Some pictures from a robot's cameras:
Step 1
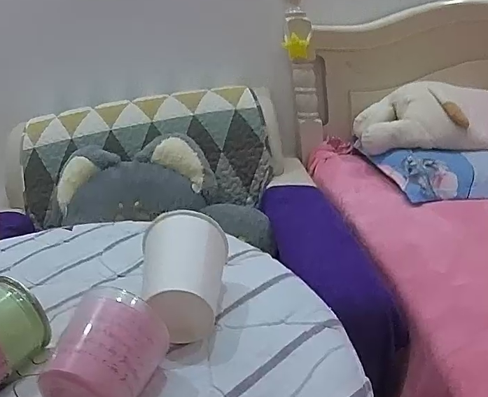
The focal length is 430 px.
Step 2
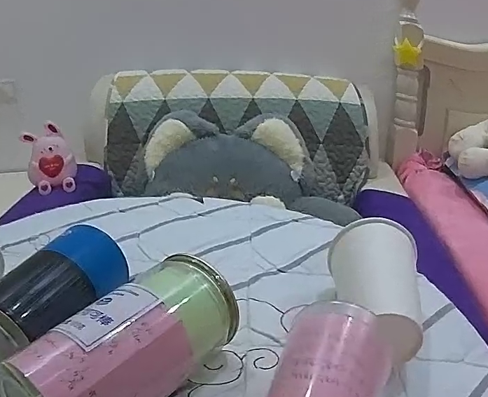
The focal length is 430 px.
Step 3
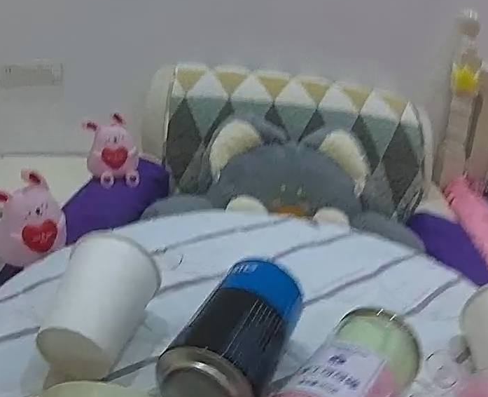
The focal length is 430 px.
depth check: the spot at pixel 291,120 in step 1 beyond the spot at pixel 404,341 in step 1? Yes
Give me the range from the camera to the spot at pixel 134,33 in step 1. 45.4 inches.
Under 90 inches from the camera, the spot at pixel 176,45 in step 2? Yes
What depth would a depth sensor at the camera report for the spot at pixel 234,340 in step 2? Close to 10.9 inches.
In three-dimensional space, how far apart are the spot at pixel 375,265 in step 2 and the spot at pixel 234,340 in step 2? Close to 4.2 inches.
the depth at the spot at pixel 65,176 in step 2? It's 35.7 inches away.
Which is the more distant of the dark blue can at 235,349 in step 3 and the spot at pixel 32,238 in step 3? The spot at pixel 32,238 in step 3 is deeper.
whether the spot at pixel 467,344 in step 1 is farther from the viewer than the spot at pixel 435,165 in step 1 No
